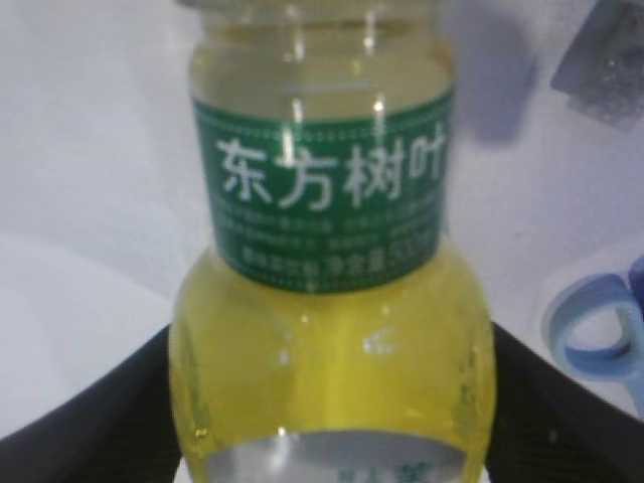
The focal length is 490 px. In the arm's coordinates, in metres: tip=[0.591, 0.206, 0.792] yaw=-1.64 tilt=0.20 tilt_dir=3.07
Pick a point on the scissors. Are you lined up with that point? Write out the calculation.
Scissors: at (618, 362)
Going straight down, the gripper lands at: (330, 289)
Error right in the image ~ 0.089 m
Error up in the image ~ -0.026 m
Image right, in the arm's axes = (cos(yaw), sin(yaw)) = (cos(-1.64), sin(-1.64)) = (-0.069, -0.998)
Image up, in the arm's axes = (-sin(yaw), cos(yaw)) = (0.998, -0.069)
Move = error right * image right + error up * image up = 0.089 * (-0.069, -0.998) + (-0.026) * (0.998, -0.069) = (-0.032, -0.087) m
Goal = tip + move = (0.591, 0.206) + (-0.032, -0.087) = (0.559, 0.119) m
Length of the move = sqrt((-0.032)**2 + (-0.087)**2) = 0.093 m
Lined up (within 0.02 m)? 0.093 >= 0.02, so no
